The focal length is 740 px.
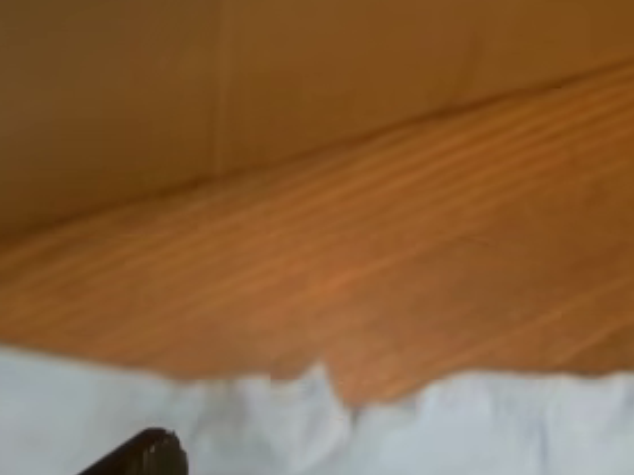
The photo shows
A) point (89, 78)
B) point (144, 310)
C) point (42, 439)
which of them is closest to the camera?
point (89, 78)

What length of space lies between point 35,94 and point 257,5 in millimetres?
90

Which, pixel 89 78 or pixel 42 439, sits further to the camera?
pixel 42 439

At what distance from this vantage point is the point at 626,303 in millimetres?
387

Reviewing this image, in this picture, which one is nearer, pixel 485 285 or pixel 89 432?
pixel 89 432

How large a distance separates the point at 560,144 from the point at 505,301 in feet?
0.367

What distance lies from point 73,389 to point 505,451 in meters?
0.199

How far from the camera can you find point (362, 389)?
355 mm

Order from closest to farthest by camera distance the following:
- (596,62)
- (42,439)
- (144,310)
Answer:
(42,439) < (144,310) < (596,62)

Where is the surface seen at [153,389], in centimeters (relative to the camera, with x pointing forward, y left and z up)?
(34.7, 7.2, -6.8)

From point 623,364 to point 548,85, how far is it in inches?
7.11

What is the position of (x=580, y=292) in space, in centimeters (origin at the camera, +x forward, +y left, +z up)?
(38.8, -14.3, -3.0)

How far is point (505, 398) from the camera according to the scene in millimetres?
356

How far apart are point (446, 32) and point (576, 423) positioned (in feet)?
0.667

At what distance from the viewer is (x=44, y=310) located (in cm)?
35.9

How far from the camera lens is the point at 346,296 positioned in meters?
0.375

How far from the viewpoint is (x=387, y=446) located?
34.3cm

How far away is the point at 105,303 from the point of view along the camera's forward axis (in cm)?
36.3

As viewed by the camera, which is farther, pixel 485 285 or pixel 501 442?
pixel 485 285

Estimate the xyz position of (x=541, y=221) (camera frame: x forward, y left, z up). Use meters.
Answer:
(0.405, -0.127, 0.009)

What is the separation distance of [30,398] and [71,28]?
16.5 cm

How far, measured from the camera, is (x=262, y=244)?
0.383 m

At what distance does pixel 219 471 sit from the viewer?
33.4cm
